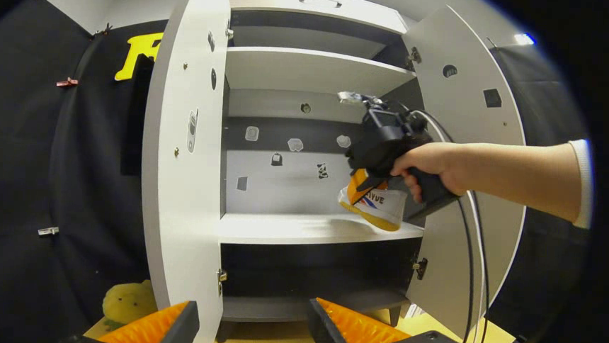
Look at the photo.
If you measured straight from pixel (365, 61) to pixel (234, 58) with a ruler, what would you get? Around 31.9 centimeters.
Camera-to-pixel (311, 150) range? Around 68.8 centimeters.
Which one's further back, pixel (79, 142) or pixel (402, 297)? Pixel (79, 142).
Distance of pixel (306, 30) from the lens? Around 56.6 centimeters.
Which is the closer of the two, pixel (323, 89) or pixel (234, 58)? Pixel (234, 58).
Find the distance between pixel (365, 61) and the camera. Around 49.6 centimeters.
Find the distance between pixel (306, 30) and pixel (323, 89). Around 22.5 centimeters.
